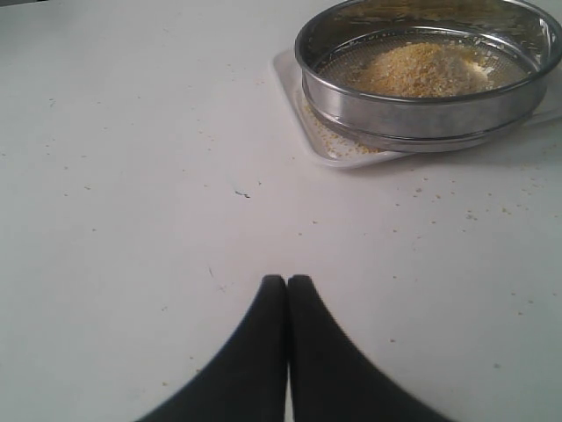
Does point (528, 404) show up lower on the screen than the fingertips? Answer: Yes
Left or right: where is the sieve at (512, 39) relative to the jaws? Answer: Right
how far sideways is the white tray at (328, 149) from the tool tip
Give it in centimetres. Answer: 3.8 centimetres right
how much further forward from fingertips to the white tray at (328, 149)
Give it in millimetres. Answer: 240 millimetres
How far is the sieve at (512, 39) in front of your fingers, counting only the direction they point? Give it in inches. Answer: 12.4 inches
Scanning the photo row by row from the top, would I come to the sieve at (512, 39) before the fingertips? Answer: Yes
